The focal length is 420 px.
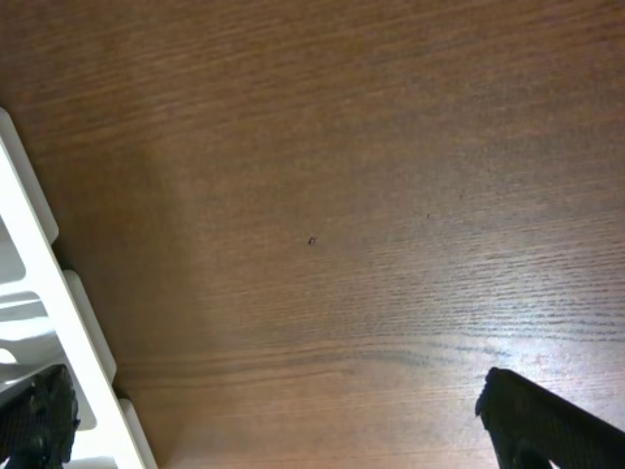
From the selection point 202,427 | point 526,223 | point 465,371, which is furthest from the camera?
point 202,427

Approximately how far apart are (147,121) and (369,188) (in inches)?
5.08

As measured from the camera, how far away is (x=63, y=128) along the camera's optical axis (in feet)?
0.759

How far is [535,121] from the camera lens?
223mm

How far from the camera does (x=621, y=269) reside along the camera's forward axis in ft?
0.817

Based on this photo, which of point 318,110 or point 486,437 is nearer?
point 318,110

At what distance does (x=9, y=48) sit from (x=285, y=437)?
30.1 centimetres

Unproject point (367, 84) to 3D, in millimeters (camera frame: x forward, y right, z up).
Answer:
(219, 28, 77)

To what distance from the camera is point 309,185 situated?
238 millimetres

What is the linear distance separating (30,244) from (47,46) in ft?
0.356

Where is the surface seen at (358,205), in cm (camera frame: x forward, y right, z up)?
(24.1, 2.5, 1.7)

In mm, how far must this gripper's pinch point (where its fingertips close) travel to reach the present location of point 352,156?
160

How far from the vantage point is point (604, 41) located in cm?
20.9

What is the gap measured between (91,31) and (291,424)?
0.903 feet

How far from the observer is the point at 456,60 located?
0.214 m

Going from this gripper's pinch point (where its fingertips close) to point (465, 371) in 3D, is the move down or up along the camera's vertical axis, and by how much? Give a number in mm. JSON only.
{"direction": "down", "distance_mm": 53}

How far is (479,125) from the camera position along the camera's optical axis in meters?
0.224

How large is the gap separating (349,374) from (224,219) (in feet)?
0.430

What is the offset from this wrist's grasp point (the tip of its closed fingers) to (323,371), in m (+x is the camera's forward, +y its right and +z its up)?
(0.187, 0.015, -0.057)

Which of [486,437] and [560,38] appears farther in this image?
[486,437]

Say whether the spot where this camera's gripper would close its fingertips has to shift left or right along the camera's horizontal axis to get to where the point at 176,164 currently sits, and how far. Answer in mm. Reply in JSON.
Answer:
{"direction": "left", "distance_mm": 70}

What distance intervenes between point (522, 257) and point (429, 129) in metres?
0.092

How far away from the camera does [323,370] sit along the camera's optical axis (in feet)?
0.923

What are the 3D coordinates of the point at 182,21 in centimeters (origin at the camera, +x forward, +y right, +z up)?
(21.1, -6.7, 11.0)

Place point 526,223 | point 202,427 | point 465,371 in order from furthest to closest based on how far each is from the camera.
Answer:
point 202,427 > point 465,371 > point 526,223

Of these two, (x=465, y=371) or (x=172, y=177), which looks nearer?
(x=172, y=177)

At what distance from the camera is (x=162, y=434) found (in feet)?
1.009
